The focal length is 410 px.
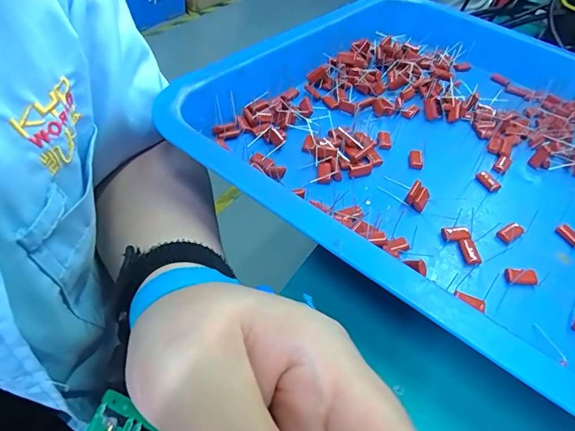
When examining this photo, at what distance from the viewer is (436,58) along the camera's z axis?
1.294 feet

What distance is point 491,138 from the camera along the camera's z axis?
31.2 cm

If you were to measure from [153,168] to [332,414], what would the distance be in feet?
0.718

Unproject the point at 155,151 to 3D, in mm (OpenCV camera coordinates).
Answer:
(-94, -46, 293)

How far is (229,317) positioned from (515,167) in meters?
0.255

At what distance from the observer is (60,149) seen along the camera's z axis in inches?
7.26

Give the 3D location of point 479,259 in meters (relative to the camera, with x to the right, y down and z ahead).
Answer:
(0.110, 0.025, 0.234)

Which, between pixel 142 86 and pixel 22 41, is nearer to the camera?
pixel 22 41

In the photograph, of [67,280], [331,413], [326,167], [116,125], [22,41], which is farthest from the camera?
[326,167]

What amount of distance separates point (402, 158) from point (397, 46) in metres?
0.145

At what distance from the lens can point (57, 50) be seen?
6.76 inches

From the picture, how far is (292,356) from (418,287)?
86 millimetres

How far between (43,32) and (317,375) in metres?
0.165

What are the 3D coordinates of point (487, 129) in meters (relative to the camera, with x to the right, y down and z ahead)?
(0.154, -0.066, 0.316)

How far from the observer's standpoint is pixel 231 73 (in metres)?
0.291

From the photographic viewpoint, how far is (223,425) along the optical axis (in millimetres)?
99

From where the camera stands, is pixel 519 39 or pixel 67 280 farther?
pixel 519 39

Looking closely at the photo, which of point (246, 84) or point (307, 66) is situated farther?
point (307, 66)

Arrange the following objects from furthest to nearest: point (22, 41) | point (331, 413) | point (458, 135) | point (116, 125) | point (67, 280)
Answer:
point (458, 135)
point (116, 125)
point (67, 280)
point (22, 41)
point (331, 413)

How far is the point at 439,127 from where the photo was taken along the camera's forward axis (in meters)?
0.321

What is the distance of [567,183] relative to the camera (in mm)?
287

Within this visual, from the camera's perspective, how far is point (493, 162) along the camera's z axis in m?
0.295

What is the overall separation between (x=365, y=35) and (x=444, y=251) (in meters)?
0.245
